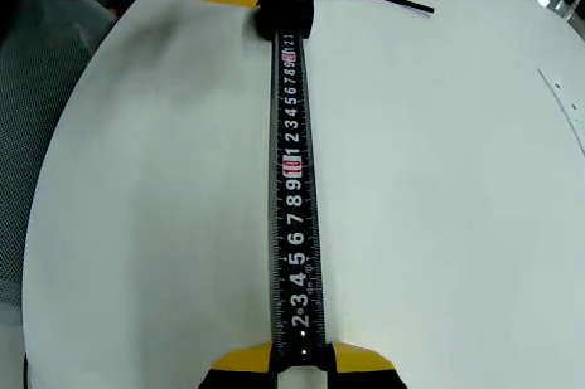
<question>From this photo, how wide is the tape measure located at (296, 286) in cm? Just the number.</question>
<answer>2.1</answer>
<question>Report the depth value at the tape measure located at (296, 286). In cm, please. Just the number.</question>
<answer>11.4</answer>
